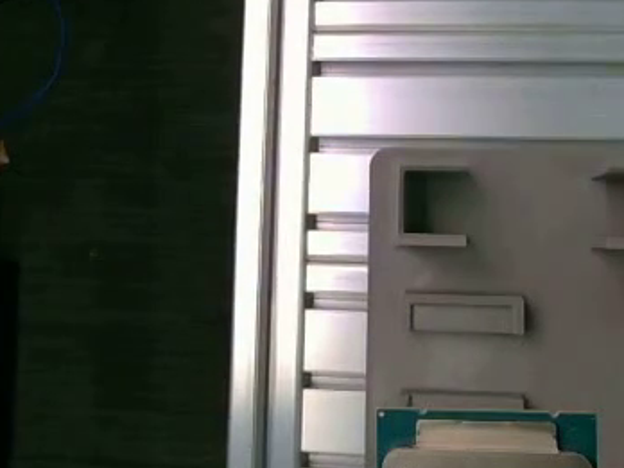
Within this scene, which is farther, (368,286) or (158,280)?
(158,280)

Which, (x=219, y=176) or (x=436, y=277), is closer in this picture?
(x=436, y=277)

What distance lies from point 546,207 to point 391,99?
3.72 inches

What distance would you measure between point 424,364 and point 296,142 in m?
0.128

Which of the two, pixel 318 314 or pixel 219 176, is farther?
pixel 219 176

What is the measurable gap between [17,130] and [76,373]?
447mm

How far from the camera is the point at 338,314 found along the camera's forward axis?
0.366m

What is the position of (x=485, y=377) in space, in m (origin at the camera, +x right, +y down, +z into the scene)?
(0.084, 0.069, 0.343)

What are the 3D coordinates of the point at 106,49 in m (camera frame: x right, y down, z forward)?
(-0.366, -0.331, 1.279)

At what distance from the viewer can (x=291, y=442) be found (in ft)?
1.215

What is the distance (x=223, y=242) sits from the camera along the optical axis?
124.2cm

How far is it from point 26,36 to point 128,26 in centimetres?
19.6

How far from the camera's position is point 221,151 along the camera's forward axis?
124.0 centimetres

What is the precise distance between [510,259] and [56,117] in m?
1.130

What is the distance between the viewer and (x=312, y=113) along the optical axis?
367mm

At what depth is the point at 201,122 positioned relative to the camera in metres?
1.246

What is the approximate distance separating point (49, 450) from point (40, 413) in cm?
6.6

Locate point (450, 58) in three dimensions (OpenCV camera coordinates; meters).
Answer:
(0.071, -0.090, 0.353)

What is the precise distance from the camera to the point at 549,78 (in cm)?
34.3

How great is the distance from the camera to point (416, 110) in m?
0.357

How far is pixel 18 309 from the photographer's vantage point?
4.324 ft
